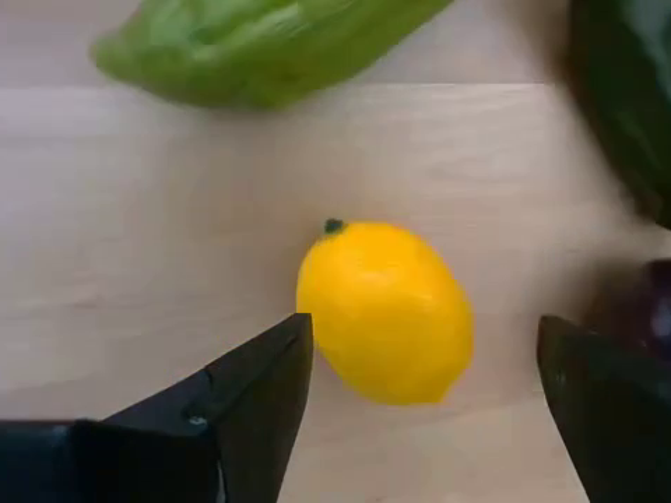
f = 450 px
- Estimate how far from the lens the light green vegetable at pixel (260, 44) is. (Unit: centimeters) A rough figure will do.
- 10 centimeters.
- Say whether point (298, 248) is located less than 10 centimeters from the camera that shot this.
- No
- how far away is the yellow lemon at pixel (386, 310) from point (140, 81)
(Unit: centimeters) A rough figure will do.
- ~9 centimeters
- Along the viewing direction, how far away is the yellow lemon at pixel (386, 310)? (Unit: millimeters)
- About 130 millimeters.
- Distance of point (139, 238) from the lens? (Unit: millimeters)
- The depth is 154 millimeters.
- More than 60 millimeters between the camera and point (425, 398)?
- Yes
